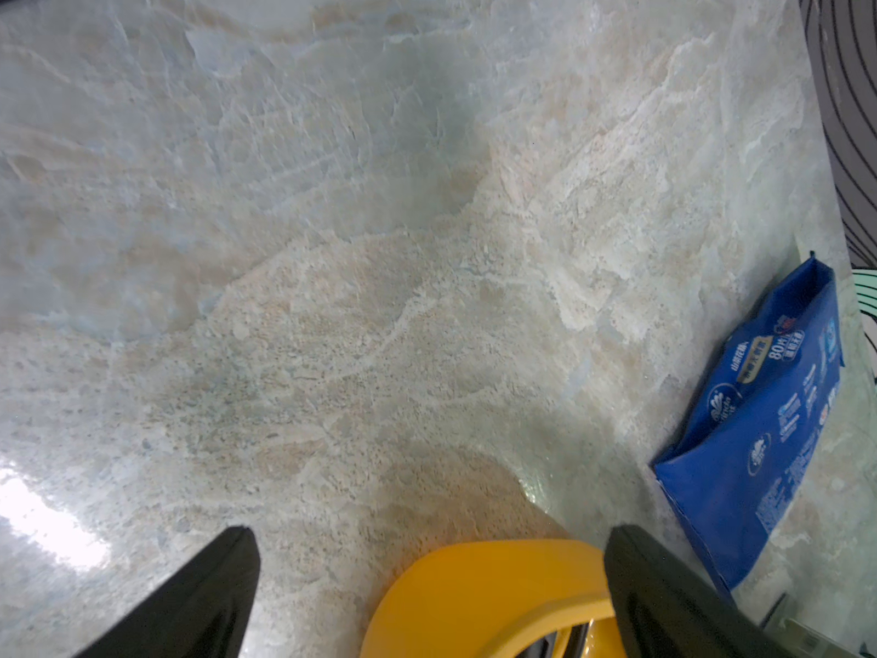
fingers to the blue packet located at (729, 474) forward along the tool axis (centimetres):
10
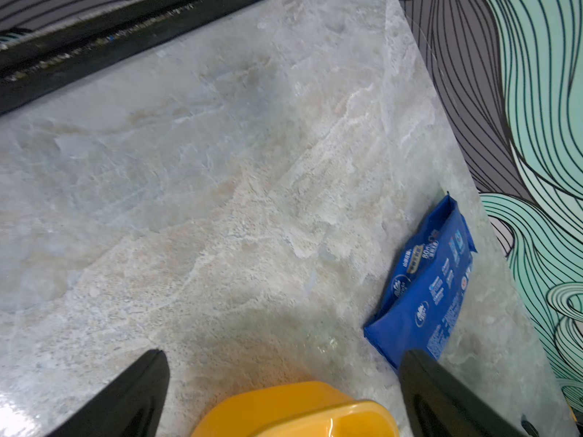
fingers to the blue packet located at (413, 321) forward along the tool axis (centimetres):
13
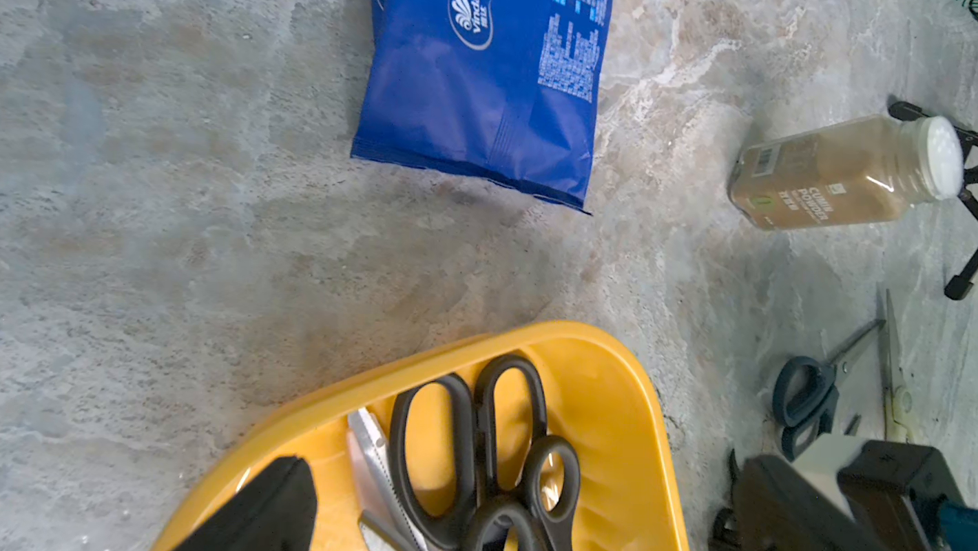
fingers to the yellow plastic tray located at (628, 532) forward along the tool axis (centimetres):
6
